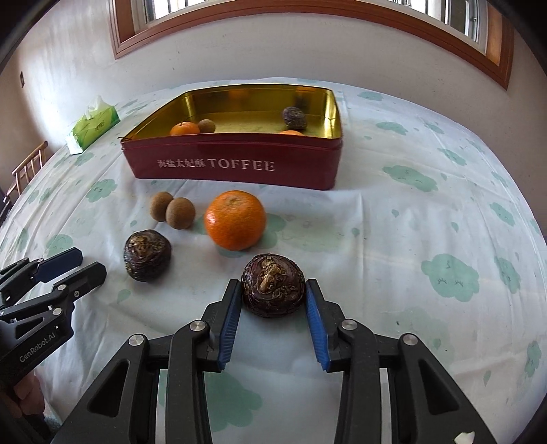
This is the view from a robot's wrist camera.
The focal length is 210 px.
1. Measure the width of the dark fruit at (272, 281) from the image. Answer in meters. Leave out the unit.
0.034
2. how far away is the dark fruit at (272, 281) from the camera in this shot
Answer in meters. Leave out the unit.
0.108
3. gripper aperture needed for the orange at (234, 219)? Answer in meters. Leave out the unit.
0.040
4. Range to the orange at (234, 219)? Answer in meters. Leave out the unit.
0.128
5. So how far is the orange at (234, 219) from the dark fruit at (272, 281)? Answer in meters. Leave out the unit.
0.045
